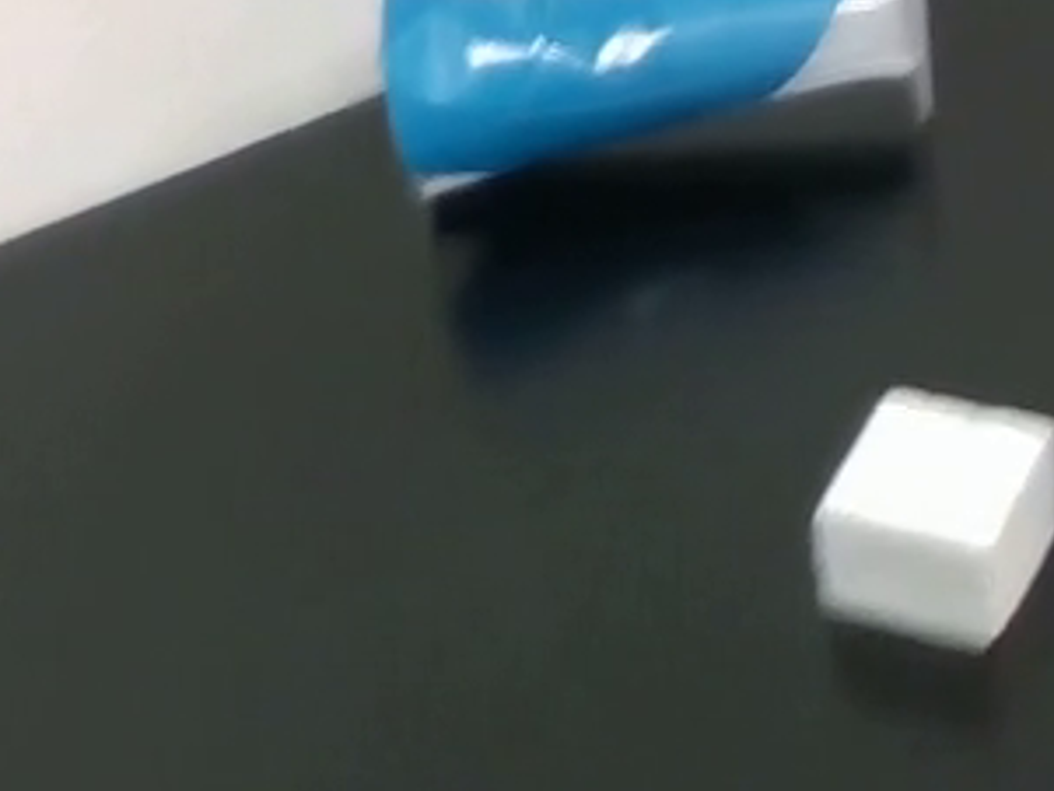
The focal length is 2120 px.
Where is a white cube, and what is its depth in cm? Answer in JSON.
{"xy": [940, 512], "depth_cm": 40.4}
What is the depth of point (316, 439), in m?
0.51
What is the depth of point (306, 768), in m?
0.43
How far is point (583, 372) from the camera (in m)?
0.51
